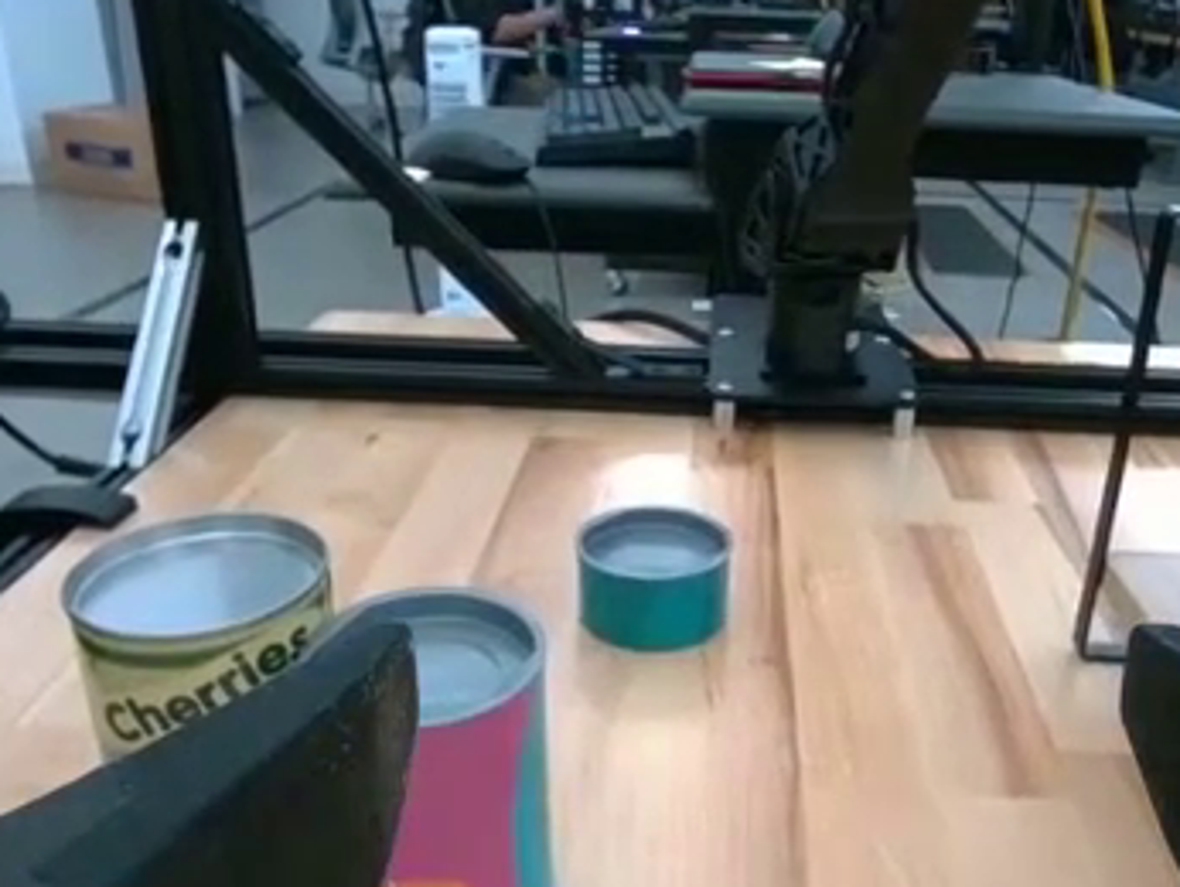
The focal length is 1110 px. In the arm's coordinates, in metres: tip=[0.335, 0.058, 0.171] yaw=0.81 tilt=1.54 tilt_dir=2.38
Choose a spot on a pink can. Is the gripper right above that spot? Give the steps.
Pink can: pixel (441, 772)
Spot straight below the gripper: below the image
Gap right in the image ≈ -0.065 m
Gap up in the image ≈ 0.126 m
Image right, in the arm's axes = (cos(yaw), sin(yaw)) = (cos(0.81), sin(0.81)) = (0.689, 0.724)
Image up, in the arm's axes = (-sin(yaw), cos(yaw)) = (-0.724, 0.689)
Move = gap right × image right + gap up × image up = -0.065 × (0.689, 0.724) + 0.126 × (-0.724, 0.689) = (-0.136, 0.040) m
Goal = tip + move = (0.335, 0.058) + (-0.136, 0.040) = (0.199, 0.098) m
Length of the move = √((-0.136)² + 0.040²) = 0.142 m
Lined up (within 0.02 m)? 0.142 ≥ 0.02, so no
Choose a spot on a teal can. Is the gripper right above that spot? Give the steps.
Teal can: pixel (649, 578)
Spot straight below the gripper: below the image
Gap right in the image ≈ -0.018 m
Gap up in the image ≈ 0.290 m
Image right, in the arm's axes = (cos(yaw), sin(yaw)) = (cos(0.81), sin(0.81)) = (0.689, 0.724)
Image up, in the arm's axes = (-sin(yaw), cos(yaw)) = (-0.724, 0.689)
Move = gap right × image right + gap up × image up = -0.018 × (0.689, 0.724) + 0.290 × (-0.724, 0.689) = (-0.222, 0.187) m
Goal = tip + move = (0.335, 0.058) + (-0.222, 0.187) = (0.113, 0.245) m
Length of the move = √((-0.222)² + 0.187²) = 0.290 m
Lined up (within 0.02 m)? 0.290 ≥ 0.02, so no
